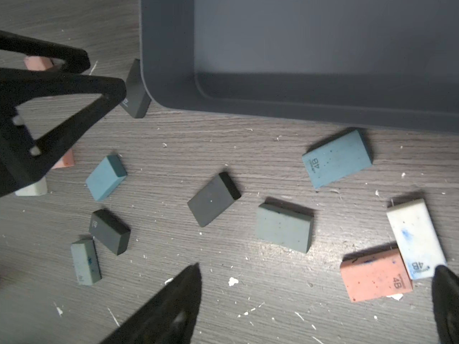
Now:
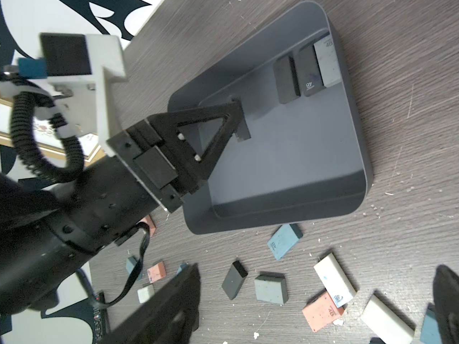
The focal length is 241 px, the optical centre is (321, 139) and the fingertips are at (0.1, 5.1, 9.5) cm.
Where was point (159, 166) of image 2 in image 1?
out of view
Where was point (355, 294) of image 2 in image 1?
[447, 267]
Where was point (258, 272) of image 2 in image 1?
[263, 198]
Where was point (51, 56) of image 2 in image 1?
out of view
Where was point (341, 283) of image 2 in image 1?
[433, 247]
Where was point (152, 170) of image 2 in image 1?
out of view
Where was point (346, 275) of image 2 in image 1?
[438, 236]
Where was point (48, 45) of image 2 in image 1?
out of view
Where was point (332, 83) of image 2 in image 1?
out of view
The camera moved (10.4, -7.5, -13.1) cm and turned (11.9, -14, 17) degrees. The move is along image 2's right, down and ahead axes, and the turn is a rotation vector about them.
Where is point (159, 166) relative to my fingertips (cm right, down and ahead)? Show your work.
Match in image 1: out of view, so can't triangulate
Estimated depth ~ 17.8 cm
Right of the camera = (x - centre x) * depth / focal length = (159 - 321) * 17.8 / 241 = -12.0 cm
Down from the camera = (y - centre y) * depth / focal length = (166 - 139) * 17.8 / 241 = 2.0 cm
From the fingertips = (right, down, depth) - fingertips = (-12.0, 2.0, 17.8) - (0.1, 5.1, 9.5) = (-12.1, -3.1, 8.3) cm
Would the fingertips close on that exact spot? no
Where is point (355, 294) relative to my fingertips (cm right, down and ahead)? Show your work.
Match in image 1: (447, 267)
Lens distortion: small
Corrected for the turn = (447, 267) rotated by (-11.9, 14, -17) degrees = (621, 307)
Shift in x = 621 - 355 = 266 px
Pixels from centre = 621 - 321 = 300 px
Depth = (focal length * move right - pixels from centre * move ahead) / shift = (241 * 10.4 - 300 * (-13.1)) / 266 = (2506.4 - (-3930)) / 266 = 6436.4 / 266 = 24.2 cm
Right of the camera ~ 3.5 cm
Down from the camera ~ 14.6 cm
From the fingertips = (right, down, depth) - fingertips = (3.5, 14.6, 24.2) - (0.1, 5.1, 9.5) = (3.4, 9.5, 14.7) cm
Would the fingertips close on that exact spot? no
